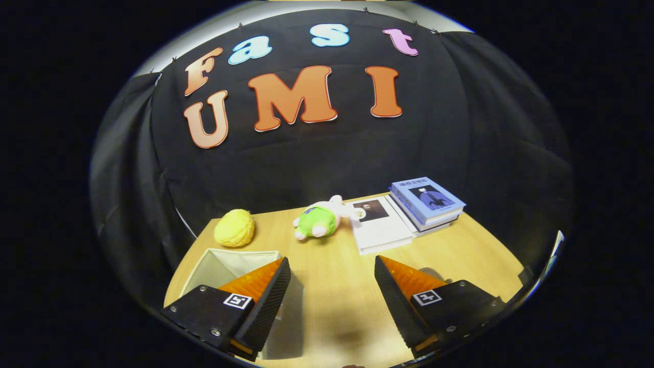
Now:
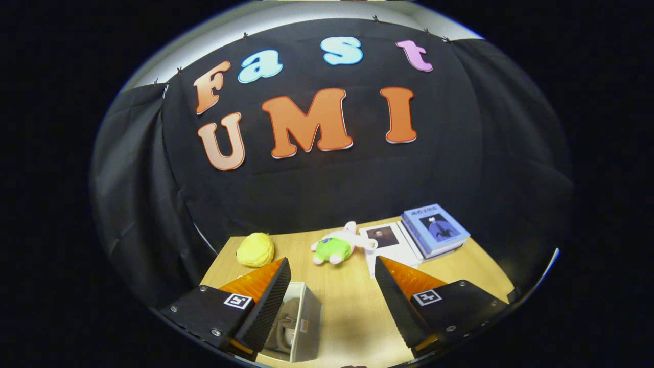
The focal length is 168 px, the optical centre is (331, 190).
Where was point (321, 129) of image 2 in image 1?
[305, 102]
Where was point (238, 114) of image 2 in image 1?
[224, 92]
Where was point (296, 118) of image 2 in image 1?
[280, 92]
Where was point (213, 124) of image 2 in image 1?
[200, 104]
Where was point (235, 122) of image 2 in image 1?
[221, 99]
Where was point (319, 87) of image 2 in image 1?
[305, 65]
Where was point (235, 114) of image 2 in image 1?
[222, 92]
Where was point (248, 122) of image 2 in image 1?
[234, 99]
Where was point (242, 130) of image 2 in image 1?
[227, 106]
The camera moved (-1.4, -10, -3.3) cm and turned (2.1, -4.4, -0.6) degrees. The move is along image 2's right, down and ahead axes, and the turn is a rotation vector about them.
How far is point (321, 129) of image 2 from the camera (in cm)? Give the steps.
Same point in image 1: (305, 102)
Lens distortion: too large to triangulate
Depth by eye ≈ 64.5 cm
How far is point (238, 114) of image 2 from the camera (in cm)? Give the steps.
Same point in image 1: (224, 92)
Lens distortion: too large to triangulate
Depth by eye ≈ 59.3 cm
